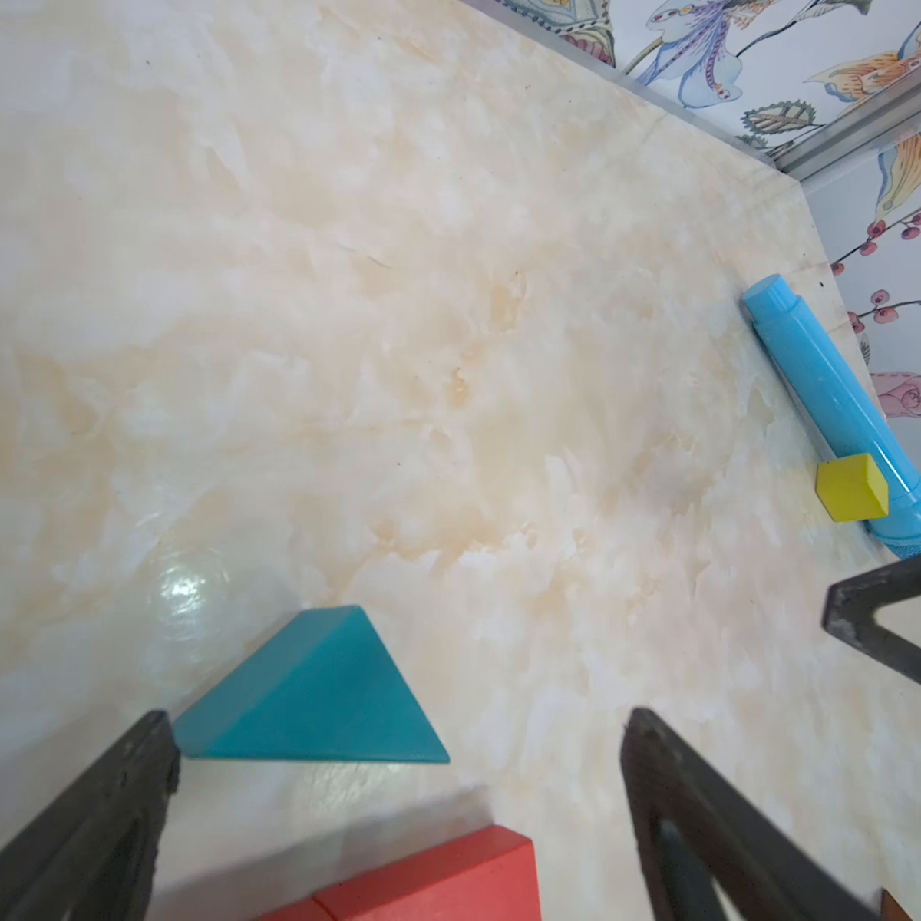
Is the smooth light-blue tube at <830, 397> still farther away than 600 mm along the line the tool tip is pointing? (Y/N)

N

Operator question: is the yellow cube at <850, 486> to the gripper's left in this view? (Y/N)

N

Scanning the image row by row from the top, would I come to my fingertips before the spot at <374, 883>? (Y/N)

Y

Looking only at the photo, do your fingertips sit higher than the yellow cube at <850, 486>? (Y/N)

N

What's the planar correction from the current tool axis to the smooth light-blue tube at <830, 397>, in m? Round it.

Right by 0.29 m, down by 0.04 m

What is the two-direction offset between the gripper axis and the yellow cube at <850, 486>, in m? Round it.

Right by 0.30 m, down by 0.09 m

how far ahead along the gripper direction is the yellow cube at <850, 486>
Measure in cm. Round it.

23 cm

